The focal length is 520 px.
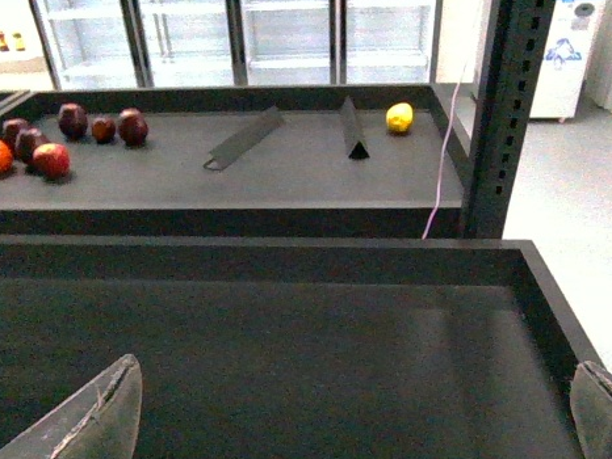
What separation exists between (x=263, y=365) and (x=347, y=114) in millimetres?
919

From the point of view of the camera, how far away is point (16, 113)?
4.752ft

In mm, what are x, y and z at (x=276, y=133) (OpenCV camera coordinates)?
(-78, -253, 1399)

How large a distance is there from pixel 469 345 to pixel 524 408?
0.117 metres

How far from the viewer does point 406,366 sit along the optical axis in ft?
2.184

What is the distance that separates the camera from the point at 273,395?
625 mm

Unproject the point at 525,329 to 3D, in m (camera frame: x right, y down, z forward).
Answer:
(0.308, 0.141, 0.718)

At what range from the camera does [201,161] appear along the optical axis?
1239 mm

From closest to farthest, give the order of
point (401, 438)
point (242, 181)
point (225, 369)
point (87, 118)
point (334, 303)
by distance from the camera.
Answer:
point (401, 438) → point (225, 369) → point (334, 303) → point (242, 181) → point (87, 118)

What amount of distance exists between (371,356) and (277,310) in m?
0.161

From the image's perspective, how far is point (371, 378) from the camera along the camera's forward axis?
2.126 feet

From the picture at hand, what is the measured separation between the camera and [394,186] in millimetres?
1083

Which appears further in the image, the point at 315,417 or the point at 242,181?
the point at 242,181

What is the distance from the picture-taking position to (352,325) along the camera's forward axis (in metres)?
0.737

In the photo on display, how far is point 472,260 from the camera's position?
0.789 meters

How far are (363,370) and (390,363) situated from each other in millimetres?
38

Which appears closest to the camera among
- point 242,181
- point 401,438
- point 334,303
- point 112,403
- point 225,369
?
point 112,403

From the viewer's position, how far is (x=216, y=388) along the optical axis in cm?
63.6

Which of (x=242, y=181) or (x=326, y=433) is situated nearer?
(x=326, y=433)

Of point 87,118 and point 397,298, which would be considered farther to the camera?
point 87,118

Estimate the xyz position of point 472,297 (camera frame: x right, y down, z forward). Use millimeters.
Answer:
(253, 103, 788)

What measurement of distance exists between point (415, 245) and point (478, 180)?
0.135m

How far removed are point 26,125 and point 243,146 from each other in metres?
0.529
